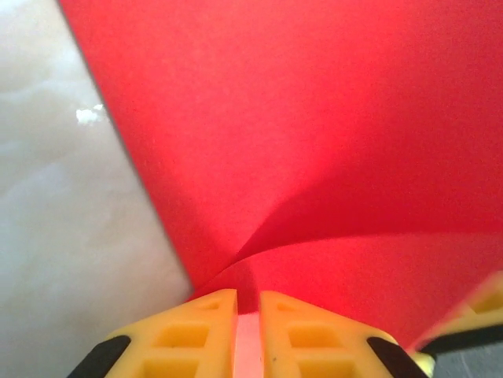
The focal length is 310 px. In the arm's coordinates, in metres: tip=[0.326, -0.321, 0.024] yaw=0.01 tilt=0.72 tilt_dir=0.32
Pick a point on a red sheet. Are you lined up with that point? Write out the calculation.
Red sheet: pixel (285, 124)
Spot straight below the gripper: (249, 304)
Error right in the picture ≈ 0.008 m
Error up in the picture ≈ 0.053 m
Picture right, in the arm's axes = (cos(yaw), sin(yaw)) = (cos(0.01), sin(0.01)) = (1.000, 0.010)
Picture up, in the arm's axes = (-sin(yaw), cos(yaw)) = (-0.010, 1.000)
Move = error right × picture right + error up × picture up = 0.008 × (1.000, 0.010) + 0.053 × (-0.010, 1.000) = (0.007, 0.053) m
New position = tip + move = (0.326, -0.321) + (0.007, 0.053) = (0.333, -0.268) m
Distance to move = √(0.007² + 0.053²) = 0.053 m
Lined up (within 0.02 m)? 0.053 ≥ 0.02, so no
